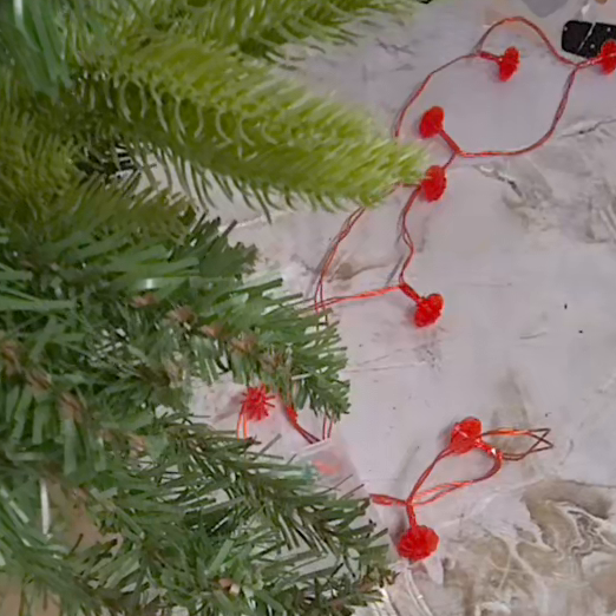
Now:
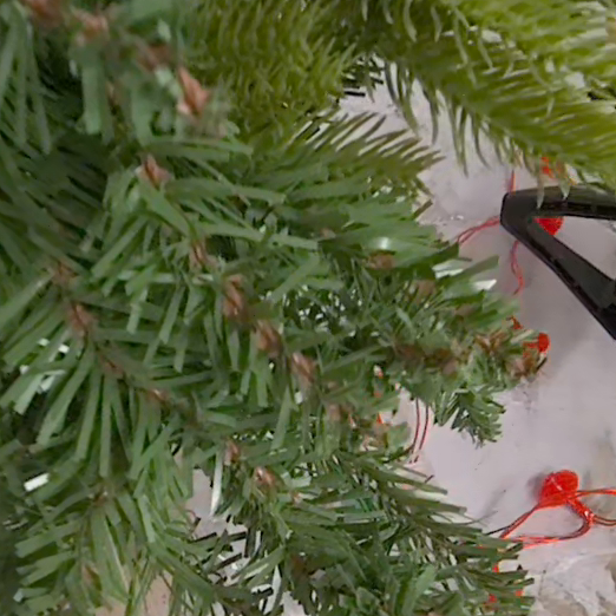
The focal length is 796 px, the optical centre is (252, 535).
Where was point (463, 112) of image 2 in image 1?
[191, 164]
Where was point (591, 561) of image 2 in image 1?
[506, 496]
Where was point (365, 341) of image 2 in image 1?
[128, 374]
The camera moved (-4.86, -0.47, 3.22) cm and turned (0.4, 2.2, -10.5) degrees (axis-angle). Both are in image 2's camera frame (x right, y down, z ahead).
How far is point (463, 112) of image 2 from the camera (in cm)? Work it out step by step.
Same point in image 1: (191, 164)
Lens distortion: small, but non-square pixels can throw off triangulation
Depth ~ 15.3 cm
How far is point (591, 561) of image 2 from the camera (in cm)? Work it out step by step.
Same point in image 1: (506, 496)
Lens distortion: small
Corrected for the turn = (506, 496) rotated by (-0.4, -2.2, 10.5) degrees = (475, 546)
Shift in x = 475 - 591 = -116 px
Pixels from centre = 475 - 252 = 223 px
Depth = (focal length * move right - pixels from centre * move ahead) / shift = (796 * (-4.86) - 223 * 3.22) / (-116) = (-3868.56 - 718.06) / (-116) = -4586.62 / (-116) = 39.5 cm
